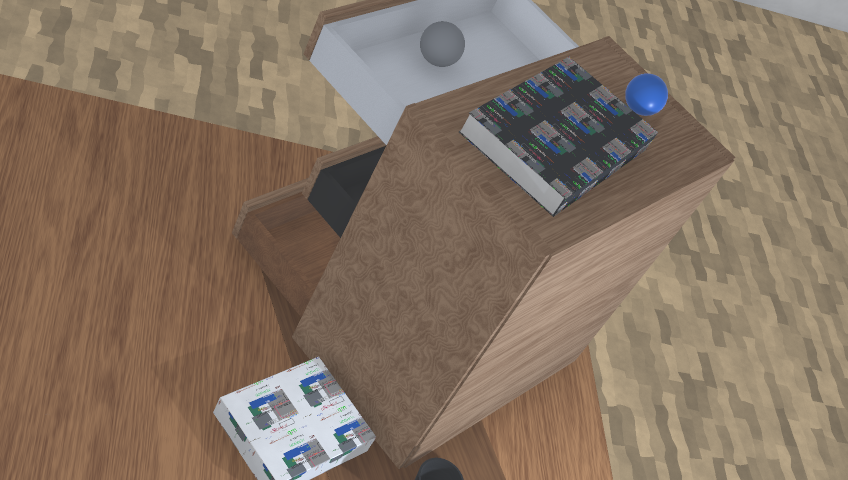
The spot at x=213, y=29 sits 11.7 feet from the camera.
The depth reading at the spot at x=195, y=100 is 10.9 feet.
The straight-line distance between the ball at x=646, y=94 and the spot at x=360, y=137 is 6.5 feet.
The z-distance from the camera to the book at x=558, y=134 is 4.8 feet.
